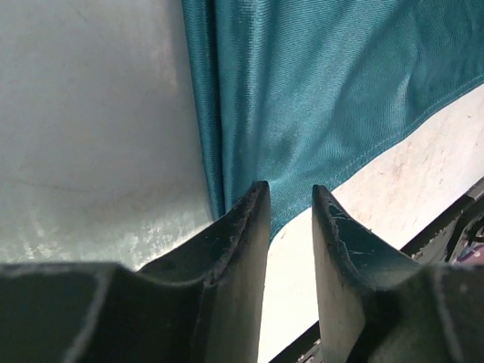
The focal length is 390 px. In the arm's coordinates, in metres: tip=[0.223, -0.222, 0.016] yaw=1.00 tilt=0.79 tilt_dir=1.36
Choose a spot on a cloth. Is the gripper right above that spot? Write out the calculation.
Cloth: pixel (354, 20)
Going straight down, the gripper lands at: (271, 182)
Gap right in the picture ≈ 0.044 m
Gap up in the picture ≈ 0.054 m
Picture right, in the arm's axes = (cos(yaw), sin(yaw)) = (cos(1.00), sin(1.00)) = (0.540, 0.841)
Picture up, in the arm's axes = (-sin(yaw), cos(yaw)) = (-0.841, 0.540)
Move = gap right × picture right + gap up × picture up = 0.044 × (0.540, 0.841) + 0.054 × (-0.841, 0.540) = (-0.022, 0.066) m
New position = tip + move = (0.223, -0.222) + (-0.022, 0.066) = (0.201, -0.156) m
Distance to move = √((-0.022)² + 0.066²) = 0.070 m
Lined up (within 0.02 m)? 0.070 ≥ 0.02, so no
